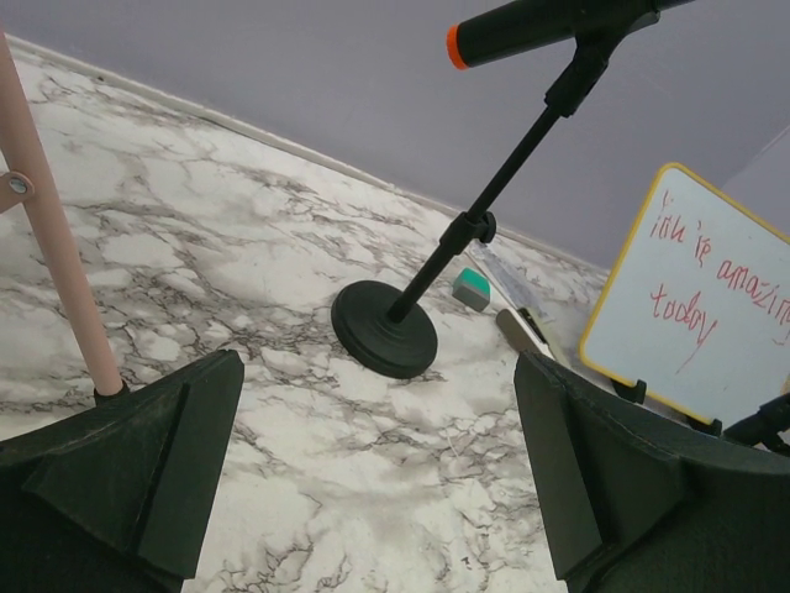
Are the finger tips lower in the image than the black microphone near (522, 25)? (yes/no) yes
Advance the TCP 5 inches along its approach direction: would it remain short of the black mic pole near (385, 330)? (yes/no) yes
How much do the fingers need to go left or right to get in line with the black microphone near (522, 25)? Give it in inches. right: 3.6 inches
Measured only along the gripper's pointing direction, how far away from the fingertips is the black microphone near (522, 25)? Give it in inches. about 10.9 inches
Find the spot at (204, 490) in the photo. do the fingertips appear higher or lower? higher
